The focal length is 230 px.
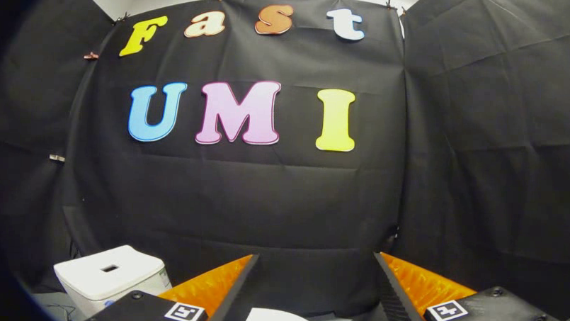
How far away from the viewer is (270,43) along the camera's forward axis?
1.001 m

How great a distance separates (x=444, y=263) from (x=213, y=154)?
3.340 ft

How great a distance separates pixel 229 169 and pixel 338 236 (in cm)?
53.9

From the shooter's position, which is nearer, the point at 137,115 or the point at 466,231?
the point at 466,231

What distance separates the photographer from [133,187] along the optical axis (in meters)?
0.914

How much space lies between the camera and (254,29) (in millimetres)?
1015

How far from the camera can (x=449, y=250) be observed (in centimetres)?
60.6

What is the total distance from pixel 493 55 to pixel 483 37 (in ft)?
0.361

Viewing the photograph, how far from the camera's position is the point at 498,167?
18.79 inches

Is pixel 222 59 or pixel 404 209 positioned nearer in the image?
pixel 404 209

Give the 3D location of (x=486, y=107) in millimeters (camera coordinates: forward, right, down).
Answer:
(530, 652, -207)

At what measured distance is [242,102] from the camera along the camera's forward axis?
0.961 m

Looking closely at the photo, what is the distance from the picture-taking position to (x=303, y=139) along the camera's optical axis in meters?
0.929

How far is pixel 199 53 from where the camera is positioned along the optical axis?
99.7cm

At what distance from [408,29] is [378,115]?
63.1 cm

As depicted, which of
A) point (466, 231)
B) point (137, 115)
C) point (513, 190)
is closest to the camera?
point (513, 190)

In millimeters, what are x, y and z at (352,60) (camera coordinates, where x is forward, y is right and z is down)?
(983, 309, -553)

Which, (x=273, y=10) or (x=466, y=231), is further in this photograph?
(x=273, y=10)

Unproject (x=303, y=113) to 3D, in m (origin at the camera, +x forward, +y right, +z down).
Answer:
(0.945, 0.073, -0.226)

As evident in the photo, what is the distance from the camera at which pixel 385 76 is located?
3.158 ft

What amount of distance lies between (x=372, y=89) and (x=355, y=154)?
35.8cm

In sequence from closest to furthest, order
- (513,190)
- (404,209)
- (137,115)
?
(513,190) < (404,209) < (137,115)

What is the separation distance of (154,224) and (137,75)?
87.0cm
